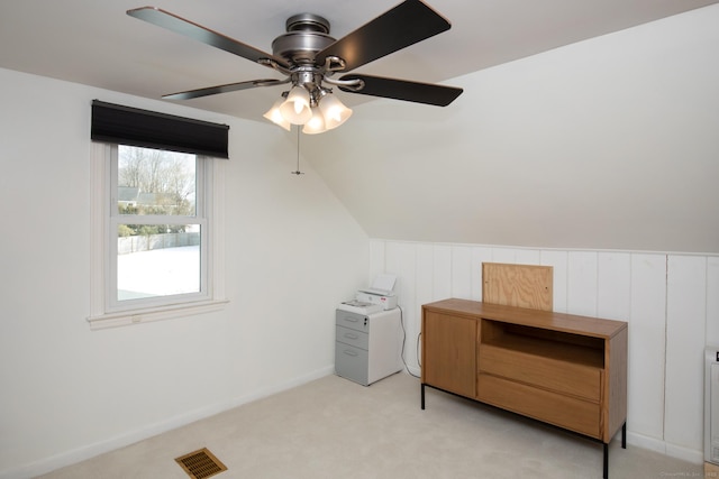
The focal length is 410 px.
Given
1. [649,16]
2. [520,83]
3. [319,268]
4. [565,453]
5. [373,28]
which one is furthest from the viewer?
[319,268]

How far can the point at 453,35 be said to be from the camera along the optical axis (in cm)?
181

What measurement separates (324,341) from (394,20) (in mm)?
3275

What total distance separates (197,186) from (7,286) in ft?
4.19

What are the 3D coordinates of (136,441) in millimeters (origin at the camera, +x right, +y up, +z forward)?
(-1467, -1330, 2713)

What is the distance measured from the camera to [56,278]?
8.00 ft

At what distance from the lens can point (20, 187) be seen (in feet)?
7.58

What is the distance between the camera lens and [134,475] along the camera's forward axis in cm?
236

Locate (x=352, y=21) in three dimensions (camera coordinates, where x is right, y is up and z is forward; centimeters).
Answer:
(-3, 90, 170)

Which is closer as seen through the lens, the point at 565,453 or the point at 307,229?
the point at 565,453

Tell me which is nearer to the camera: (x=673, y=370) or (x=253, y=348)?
(x=673, y=370)

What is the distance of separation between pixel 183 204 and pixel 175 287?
615 millimetres

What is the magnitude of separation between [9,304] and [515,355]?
3028 mm

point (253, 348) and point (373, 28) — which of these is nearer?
point (373, 28)

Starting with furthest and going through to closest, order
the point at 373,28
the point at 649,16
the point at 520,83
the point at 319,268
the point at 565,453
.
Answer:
the point at 319,268, the point at 565,453, the point at 520,83, the point at 649,16, the point at 373,28

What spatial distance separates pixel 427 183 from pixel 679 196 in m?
1.54

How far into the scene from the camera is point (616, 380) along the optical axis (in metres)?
2.47

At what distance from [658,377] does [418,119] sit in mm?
2277

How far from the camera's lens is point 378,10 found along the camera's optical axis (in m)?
1.60

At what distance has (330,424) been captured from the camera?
9.70 feet

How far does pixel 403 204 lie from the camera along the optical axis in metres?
3.55

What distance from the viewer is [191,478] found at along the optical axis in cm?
232

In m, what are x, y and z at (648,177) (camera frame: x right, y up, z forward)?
(1.59, 0.34, 2.27)
